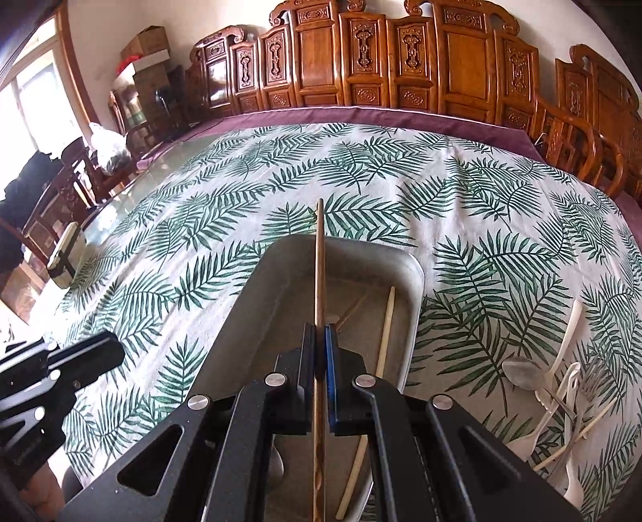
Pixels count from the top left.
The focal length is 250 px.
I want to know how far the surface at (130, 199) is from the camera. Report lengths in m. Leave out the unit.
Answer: 0.488
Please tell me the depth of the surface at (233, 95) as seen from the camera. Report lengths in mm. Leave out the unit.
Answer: 1170
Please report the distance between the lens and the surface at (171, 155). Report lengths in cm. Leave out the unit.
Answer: 62.7
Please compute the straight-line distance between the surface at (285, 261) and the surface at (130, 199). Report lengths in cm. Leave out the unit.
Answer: 57.4
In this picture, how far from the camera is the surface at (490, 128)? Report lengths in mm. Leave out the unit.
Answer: 685
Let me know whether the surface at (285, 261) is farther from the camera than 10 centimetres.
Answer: Yep
